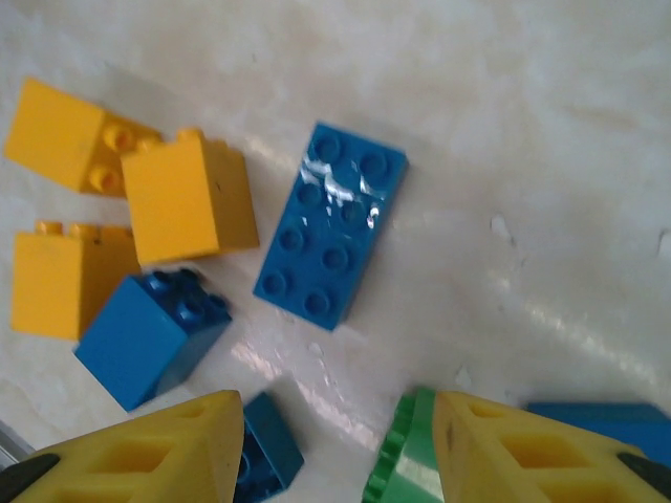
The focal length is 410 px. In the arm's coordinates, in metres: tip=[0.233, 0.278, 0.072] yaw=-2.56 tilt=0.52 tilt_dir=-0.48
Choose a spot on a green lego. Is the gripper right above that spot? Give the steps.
Green lego: at (404, 476)
Going straight down, the gripper lands at: (382, 351)
Error right in the picture: about 0.012 m
Error up in the picture: about -0.031 m
Picture right, in the arm's axes = (cos(yaw), sin(yaw)) = (cos(-2.56), sin(-2.56)) = (-0.836, -0.549)
Picture up, in the arm's axes = (-sin(yaw), cos(yaw)) = (0.549, -0.836)
Move = error right * picture right + error up * picture up = 0.012 * (-0.836, -0.549) + (-0.031) * (0.549, -0.836) = (-0.027, 0.019) m
Target = tip + move = (0.233, 0.278) + (-0.027, 0.019) = (0.206, 0.297) m
Distance to move = sqrt((-0.027)^2 + 0.019^2) = 0.033 m
Lined up (within 0.02 m)? 0.033 >= 0.02, so no
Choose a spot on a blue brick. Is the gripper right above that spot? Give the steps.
Blue brick: at (350, 175)
Going straight down, the gripper lands at: (382, 351)
Error right in the picture: about -0.007 m
Error up in the picture: about 0.061 m
Picture right, in the arm's axes = (cos(yaw), sin(yaw)) = (cos(-2.56), sin(-2.56)) = (-0.836, -0.549)
Picture up, in the arm's axes = (-sin(yaw), cos(yaw)) = (0.549, -0.836)
Move = error right * picture right + error up * picture up = -0.007 * (-0.836, -0.549) + 0.061 * (0.549, -0.836) = (0.039, -0.047) m
Target = tip + move = (0.233, 0.278) + (0.039, -0.047) = (0.272, 0.231) m
Distance to move = sqrt(0.039^2 + (-0.047)^2) = 0.061 m
Lined up (within 0.02 m)? 0.061 >= 0.02, so no
